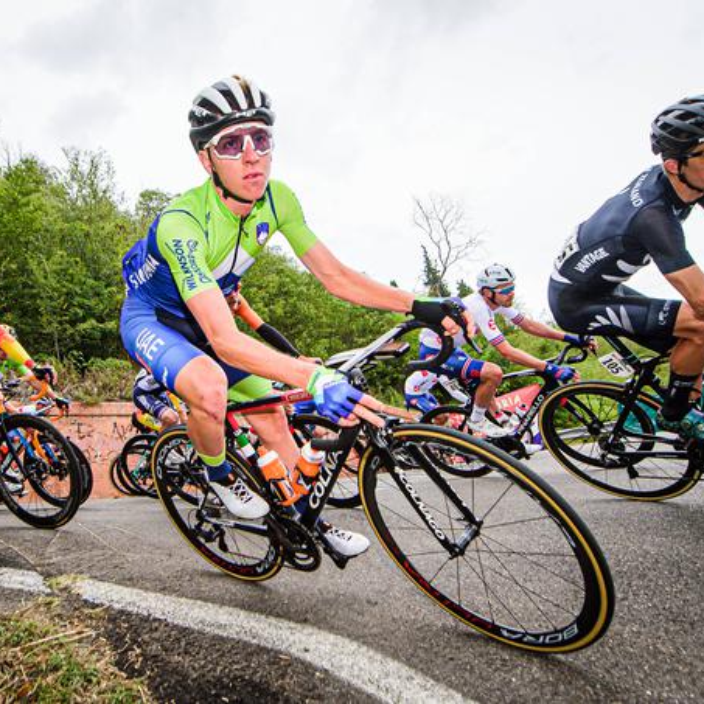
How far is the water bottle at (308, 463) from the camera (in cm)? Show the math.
Edges: (308, 442), (308, 479)
True size ≈ 18.5 cm
Apparent size = 479 - 442 = 37 px
Focal length ≈ 430 px
Distance = focal length · true size / apparent size = 430 · 18.5 / 37 = 215.0 cm
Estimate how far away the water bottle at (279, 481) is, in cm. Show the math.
Edges: (265, 450), (297, 501)
True size ≈ 31.9 cm
Apparent size = √((297 - 265)² + (501 - 450)²) = 60 px
Distance = focal length · true size / apparent size = 430 · 31.9 / 60 = 228.6 cm
